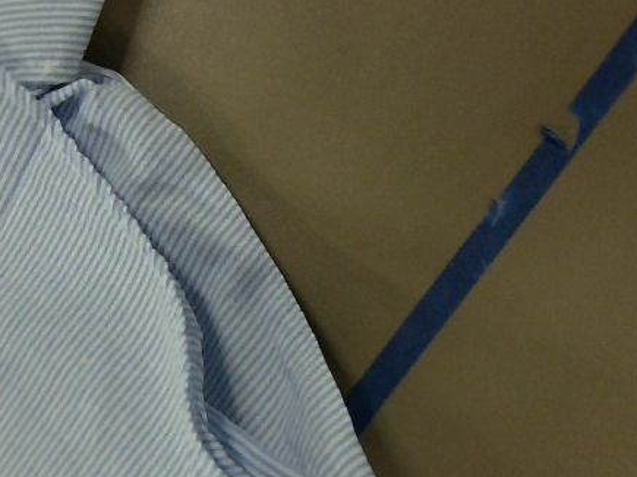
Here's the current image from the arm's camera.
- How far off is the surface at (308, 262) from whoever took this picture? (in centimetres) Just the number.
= 21
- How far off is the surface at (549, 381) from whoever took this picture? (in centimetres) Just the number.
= 20
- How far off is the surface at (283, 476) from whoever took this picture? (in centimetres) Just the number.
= 18
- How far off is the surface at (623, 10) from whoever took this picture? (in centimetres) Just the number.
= 20
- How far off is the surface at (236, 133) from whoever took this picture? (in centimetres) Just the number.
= 21
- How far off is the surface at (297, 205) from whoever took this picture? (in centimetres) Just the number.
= 21
